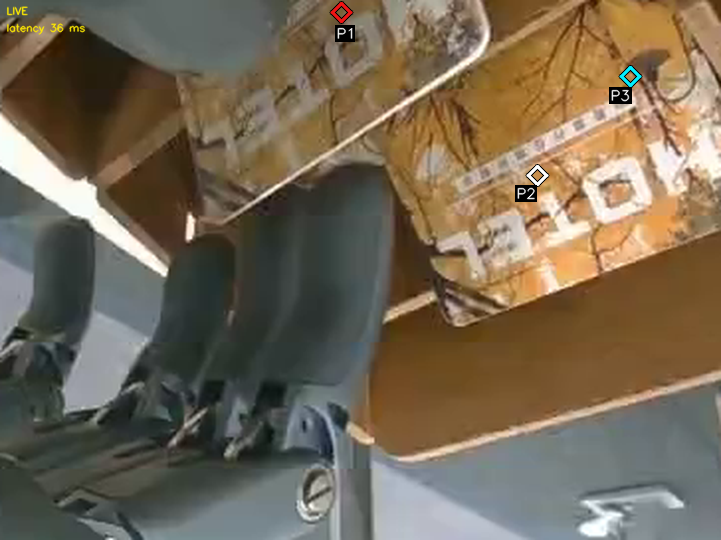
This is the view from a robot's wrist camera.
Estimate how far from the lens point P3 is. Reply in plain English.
Point P3 lies at roughly 0.131 m from the camera.

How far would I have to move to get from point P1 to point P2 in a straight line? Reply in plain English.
The distance from point P1 to point P2 is 0.042 m.

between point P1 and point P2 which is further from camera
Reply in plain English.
In this photo, of point P1 and point P2, the more distant one is point P2.

